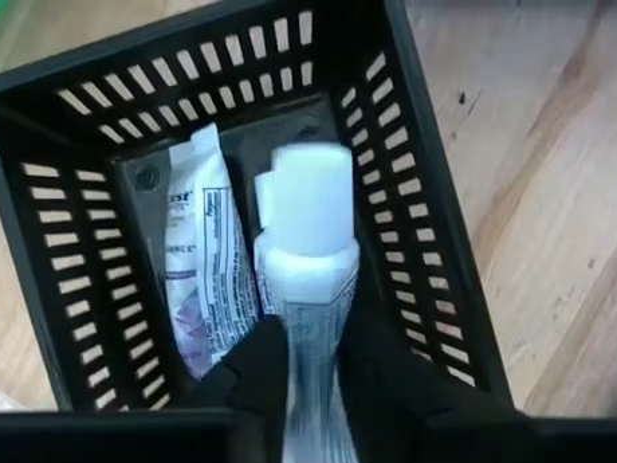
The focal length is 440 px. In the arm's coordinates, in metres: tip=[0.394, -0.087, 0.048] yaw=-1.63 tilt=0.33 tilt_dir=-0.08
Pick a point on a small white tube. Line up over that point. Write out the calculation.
Small white tube: pixel (313, 316)
Spot straight below the gripper: (309, 321)
Offset right in the image ≈ 0.000 m
Offset up in the image ≈ 0.004 m
Image right, in the arm's axes = (cos(yaw), sin(yaw)) = (cos(-1.63), sin(-1.63)) = (-0.059, -0.998)
Image up, in the arm's axes = (-sin(yaw), cos(yaw)) = (0.998, -0.059)
Move = offset right * image right + offset up * image up = 0.000 * (-0.059, -0.998) + 0.004 * (0.998, -0.059) = (0.004, 0.000) m
Goal = tip + move = (0.394, -0.087) + (0.004, 0.000) = (0.398, -0.087) m
Length of the move = sqrt(0.004^2 + 0.000^2) = 0.004 m
Lined up to begin with (within 0.02 m)? 0.004 < 0.02, so yes
